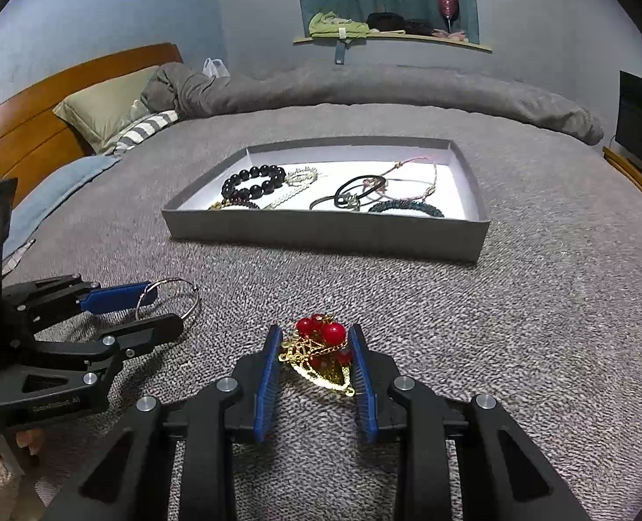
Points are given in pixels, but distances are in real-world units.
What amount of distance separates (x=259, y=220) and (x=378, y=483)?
0.619ft

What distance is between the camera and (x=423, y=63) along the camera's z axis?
5.292 feet

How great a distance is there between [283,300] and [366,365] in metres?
0.090

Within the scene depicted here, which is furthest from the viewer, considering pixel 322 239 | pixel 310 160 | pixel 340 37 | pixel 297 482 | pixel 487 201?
pixel 340 37

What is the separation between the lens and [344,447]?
98mm

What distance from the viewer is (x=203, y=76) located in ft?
2.866

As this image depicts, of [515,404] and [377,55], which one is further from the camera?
[377,55]

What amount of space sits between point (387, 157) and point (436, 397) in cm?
31.3

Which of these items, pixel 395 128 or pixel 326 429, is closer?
pixel 326 429

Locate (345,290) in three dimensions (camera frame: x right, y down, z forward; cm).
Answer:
(1.5, 1.8, 16.8)

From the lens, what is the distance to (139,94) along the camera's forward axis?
870mm

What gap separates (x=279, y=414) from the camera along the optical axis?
0.367ft

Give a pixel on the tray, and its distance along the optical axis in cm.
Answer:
(325, 235), 19.7 cm

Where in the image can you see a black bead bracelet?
(255,180)

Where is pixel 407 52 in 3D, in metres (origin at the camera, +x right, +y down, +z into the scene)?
(0.692, -1.644, 1.587)

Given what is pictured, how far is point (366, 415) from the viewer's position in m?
0.069

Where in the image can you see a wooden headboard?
(31,126)

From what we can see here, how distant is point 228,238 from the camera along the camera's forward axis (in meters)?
0.229

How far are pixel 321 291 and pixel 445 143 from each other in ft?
0.841

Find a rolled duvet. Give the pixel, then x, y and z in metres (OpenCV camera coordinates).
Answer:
(360, 86), at (0.119, -0.507, 0.664)

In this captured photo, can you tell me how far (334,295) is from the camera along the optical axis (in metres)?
0.165
